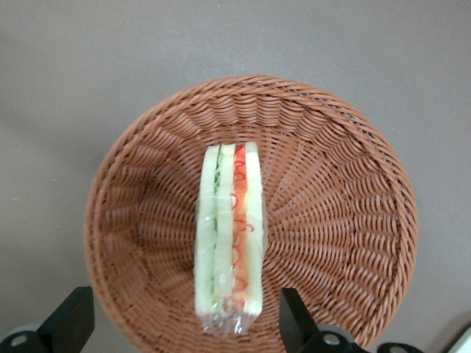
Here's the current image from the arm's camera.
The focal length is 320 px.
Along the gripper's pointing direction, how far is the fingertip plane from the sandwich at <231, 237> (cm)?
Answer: Roughly 6.7 cm
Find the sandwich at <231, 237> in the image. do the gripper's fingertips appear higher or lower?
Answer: Lower
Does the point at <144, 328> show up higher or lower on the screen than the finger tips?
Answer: Lower
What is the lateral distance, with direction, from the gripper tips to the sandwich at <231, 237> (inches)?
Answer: 1.0 in right
